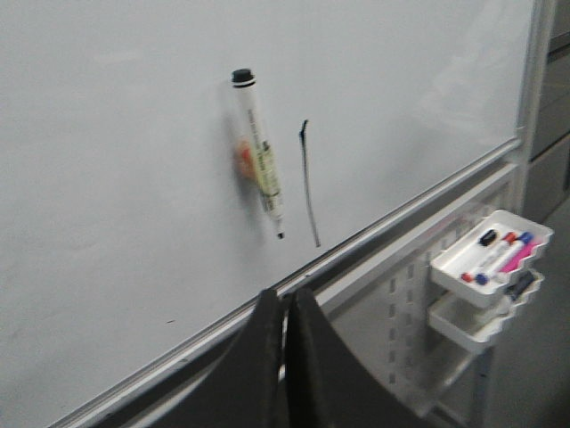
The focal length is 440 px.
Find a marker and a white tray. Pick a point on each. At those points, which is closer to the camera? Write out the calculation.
Marker: pixel (242, 78), depth: about 27.8 cm
White tray: pixel (460, 258), depth: about 63.3 cm
Compare the depths: 27.8 < 63.3
Closer: marker
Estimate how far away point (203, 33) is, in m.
0.27
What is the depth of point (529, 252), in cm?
62.7
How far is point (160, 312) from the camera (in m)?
0.32
